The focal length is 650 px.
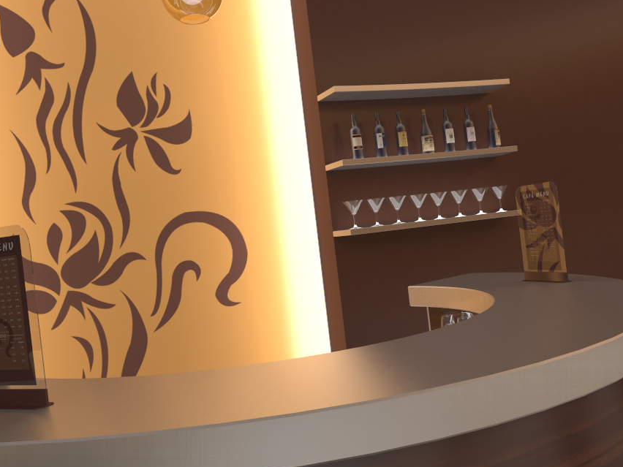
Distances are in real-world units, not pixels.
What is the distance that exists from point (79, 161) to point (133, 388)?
2.87m

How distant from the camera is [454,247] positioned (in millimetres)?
4425

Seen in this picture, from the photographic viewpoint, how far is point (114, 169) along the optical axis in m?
4.19

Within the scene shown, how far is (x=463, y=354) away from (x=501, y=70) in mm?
3512

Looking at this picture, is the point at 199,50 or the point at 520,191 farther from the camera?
the point at 199,50

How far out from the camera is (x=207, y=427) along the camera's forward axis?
1.15 metres

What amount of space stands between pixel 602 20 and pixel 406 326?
8.62ft

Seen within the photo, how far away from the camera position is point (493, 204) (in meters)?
4.51

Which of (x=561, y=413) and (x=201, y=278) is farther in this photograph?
(x=201, y=278)

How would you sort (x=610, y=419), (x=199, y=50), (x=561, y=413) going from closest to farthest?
(x=561, y=413)
(x=610, y=419)
(x=199, y=50)

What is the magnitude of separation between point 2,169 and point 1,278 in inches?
105

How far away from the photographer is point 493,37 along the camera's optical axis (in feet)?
14.9

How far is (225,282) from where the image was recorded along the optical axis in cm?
454

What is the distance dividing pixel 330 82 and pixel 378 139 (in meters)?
0.49

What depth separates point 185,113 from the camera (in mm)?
4458

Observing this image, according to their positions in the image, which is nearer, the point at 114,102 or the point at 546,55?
the point at 114,102

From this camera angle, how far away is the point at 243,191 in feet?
15.3

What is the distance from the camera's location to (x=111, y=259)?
4.15 metres

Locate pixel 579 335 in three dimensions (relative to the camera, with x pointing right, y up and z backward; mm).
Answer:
(641, -245, -1560)

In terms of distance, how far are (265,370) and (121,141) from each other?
303 cm

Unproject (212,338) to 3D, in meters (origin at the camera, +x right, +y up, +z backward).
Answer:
(-0.68, -0.72, -4.46)

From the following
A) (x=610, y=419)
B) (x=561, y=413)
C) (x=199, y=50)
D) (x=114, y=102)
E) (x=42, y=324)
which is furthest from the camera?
(x=199, y=50)

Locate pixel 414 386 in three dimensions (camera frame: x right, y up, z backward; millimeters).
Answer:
(198, -297, -1256)
